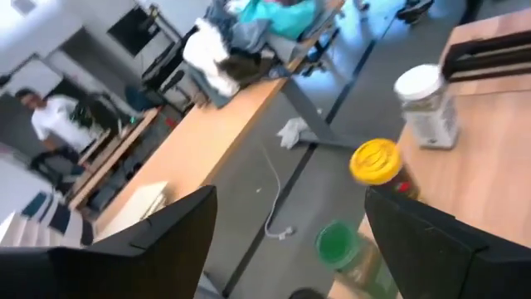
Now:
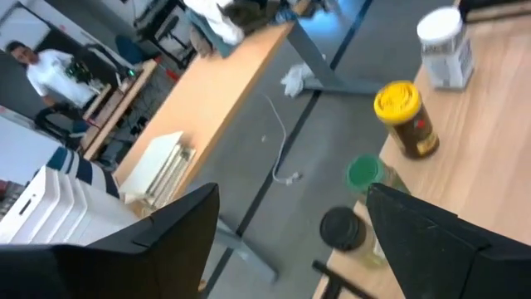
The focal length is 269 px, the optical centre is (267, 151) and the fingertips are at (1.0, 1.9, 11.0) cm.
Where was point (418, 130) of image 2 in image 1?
[401, 192]
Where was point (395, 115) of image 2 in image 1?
[372, 175]
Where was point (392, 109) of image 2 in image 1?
[369, 169]
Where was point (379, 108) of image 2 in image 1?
[355, 167]
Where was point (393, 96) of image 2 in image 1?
[370, 156]
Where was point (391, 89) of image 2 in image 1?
[368, 148]
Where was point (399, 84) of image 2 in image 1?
[378, 143]
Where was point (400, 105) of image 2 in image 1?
[377, 165]
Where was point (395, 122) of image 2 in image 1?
[372, 183]
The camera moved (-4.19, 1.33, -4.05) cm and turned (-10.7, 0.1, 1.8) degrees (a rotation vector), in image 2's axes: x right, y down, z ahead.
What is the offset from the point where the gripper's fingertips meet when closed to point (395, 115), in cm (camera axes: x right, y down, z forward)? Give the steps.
In image 1: (372, 175)
Lens distortion: small
With the camera's turn undone = (372, 175) rotated by (10.7, -0.1, -1.8) degrees = (372, 121)
Shift in x = 372 - 395 = -23 px
Pixels from centre = 372 - 267 = 105 px
Depth = (focal length * move right - pixels from centre * move ahead) / shift = (269 * (-4.19) - 105 * (-4.05)) / (-23) = (-1127.11 - (-425.25)) / (-23) = -701.86 / (-23) = 30.5 cm
Right of the camera = (x - centre x) * depth / focal length = (395 - 267) * 30.5 / 269 = 14.5 cm
Down from the camera = (y - centre y) * depth / focal length = (115 - 151) * 30.5 / 269 = -4.1 cm
Offset = (right, down, depth) - fingertips = (14.5, -4.1, 30.5) - (1.0, 1.9, 11.0) = (13.5, -6.0, 19.5) cm
If I closed now, would that point be between the fingertips? no
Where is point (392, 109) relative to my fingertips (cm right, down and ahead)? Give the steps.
In image 1: (369, 169)
Lens distortion: small
With the camera's turn undone = (369, 169) rotated by (10.7, -0.1, -1.8) degrees = (369, 115)
Shift in x = 369 - 392 = -23 px
Pixels from centre = 369 - 267 = 102 px
Depth = (focal length * move right - pixels from centre * move ahead) / shift = (269 * (-4.19) - 102 * (-4.05)) / (-23) = (-1127.11 - (-413.1)) / (-23) = -714.01 / (-23) = 31.0 cm
Right of the camera ~ 14.5 cm
Down from the camera ~ -5.0 cm
Offset = (right, down, depth) - fingertips = (14.5, -5.0, 31.0) - (1.0, 1.9, 11.0) = (13.5, -6.9, 20.0) cm
If I closed now, would that point be between the fingertips? no
